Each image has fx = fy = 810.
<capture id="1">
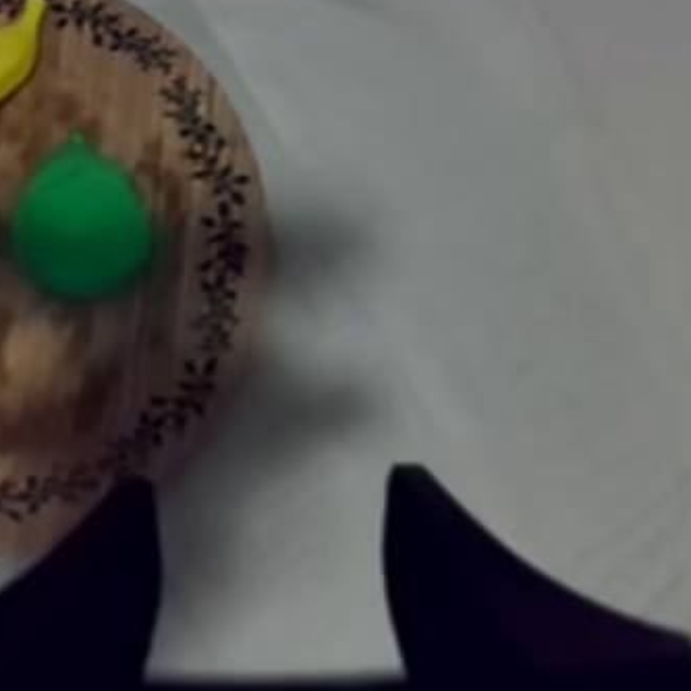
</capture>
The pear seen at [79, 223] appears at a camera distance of 341 mm.
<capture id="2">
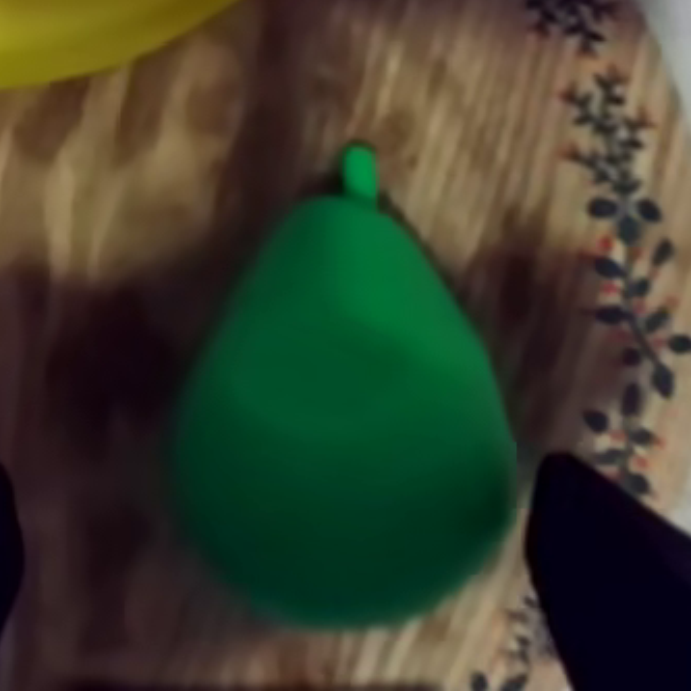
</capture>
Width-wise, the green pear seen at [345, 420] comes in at 61 mm.
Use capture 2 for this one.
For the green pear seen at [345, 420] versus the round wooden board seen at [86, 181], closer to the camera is the green pear.
